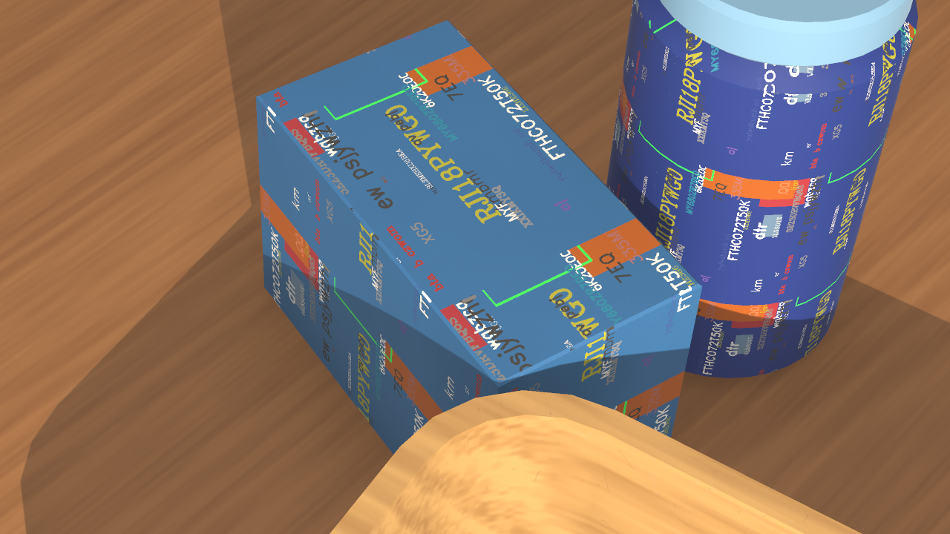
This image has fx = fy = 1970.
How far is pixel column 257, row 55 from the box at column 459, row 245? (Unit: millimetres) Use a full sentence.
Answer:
The box at column 459, row 245 lies at a distance from pixel column 257, row 55 of about 194 millimeters.
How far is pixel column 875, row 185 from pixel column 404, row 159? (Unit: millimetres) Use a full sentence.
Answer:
Pixel column 404, row 159 lies at a distance from pixel column 875, row 185 of about 194 millimeters.
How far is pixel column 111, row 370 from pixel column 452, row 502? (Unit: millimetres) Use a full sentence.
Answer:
Pixel column 452, row 502 lies at a distance from pixel column 111, row 370 of about 143 millimeters.
